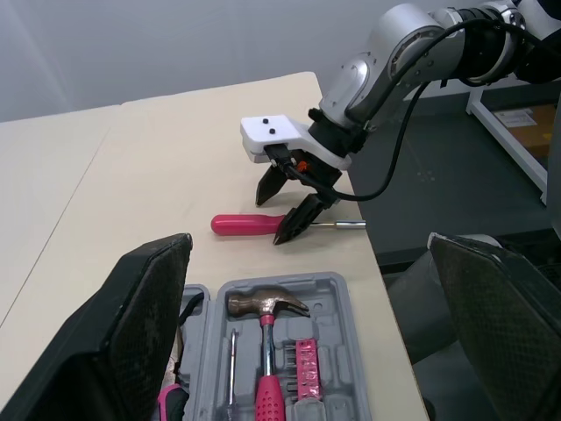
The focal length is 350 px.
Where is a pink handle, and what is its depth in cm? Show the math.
Location: (224, 224)
Edge pixels: (211, 224), (278, 224)
Size in pixels = 278 - 211 = 67 px
True size ≈ 7.4 cm
Distance = focal length × true size / size in pixels = 350 × 7.4 / 67 = 38.7 cm
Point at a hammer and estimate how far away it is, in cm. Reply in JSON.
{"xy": [266, 303], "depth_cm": 30.7}
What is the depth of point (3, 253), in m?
0.421
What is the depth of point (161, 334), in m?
0.077
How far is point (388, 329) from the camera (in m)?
0.293
